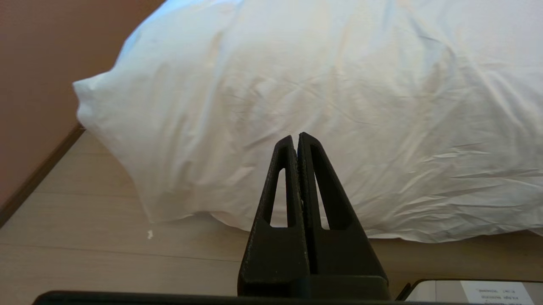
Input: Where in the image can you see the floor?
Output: (192, 248)
